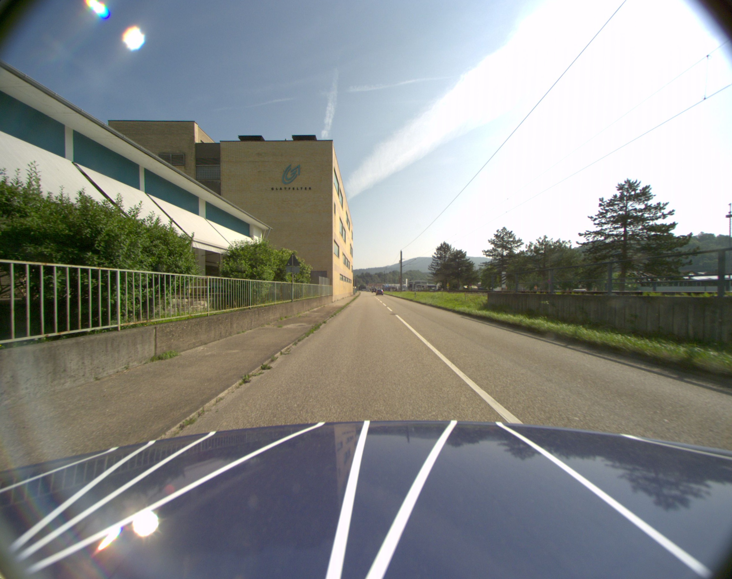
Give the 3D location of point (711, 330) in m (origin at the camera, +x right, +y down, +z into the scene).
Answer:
(7.00, 0.76, 5.22)

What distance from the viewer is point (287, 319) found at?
1302 centimetres

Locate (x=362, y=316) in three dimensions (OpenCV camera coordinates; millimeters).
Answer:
(-311, 1469, 15715)

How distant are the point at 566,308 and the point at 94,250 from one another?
12.9m

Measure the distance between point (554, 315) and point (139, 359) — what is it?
12.0m

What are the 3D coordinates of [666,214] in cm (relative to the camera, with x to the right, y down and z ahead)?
(2760, -715, 2372)

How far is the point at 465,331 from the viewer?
1004 cm

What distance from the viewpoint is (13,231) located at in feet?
14.0

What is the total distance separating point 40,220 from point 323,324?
8.69m

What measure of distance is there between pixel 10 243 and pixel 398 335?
354 inches

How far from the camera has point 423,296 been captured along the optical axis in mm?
30335

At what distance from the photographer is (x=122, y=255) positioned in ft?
17.3

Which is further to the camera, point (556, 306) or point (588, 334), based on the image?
point (556, 306)

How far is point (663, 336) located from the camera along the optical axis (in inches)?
241

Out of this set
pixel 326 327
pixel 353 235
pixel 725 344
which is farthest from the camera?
pixel 353 235

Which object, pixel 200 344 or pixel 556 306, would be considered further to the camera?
pixel 556 306

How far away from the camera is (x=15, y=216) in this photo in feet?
14.6

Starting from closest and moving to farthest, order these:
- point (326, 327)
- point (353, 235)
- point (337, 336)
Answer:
point (337, 336)
point (326, 327)
point (353, 235)

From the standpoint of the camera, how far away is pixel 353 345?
301 inches

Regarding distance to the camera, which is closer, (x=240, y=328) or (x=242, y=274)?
(x=240, y=328)

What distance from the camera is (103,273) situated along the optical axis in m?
5.07

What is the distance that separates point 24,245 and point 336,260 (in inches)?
1094

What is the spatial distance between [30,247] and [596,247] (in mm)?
35951
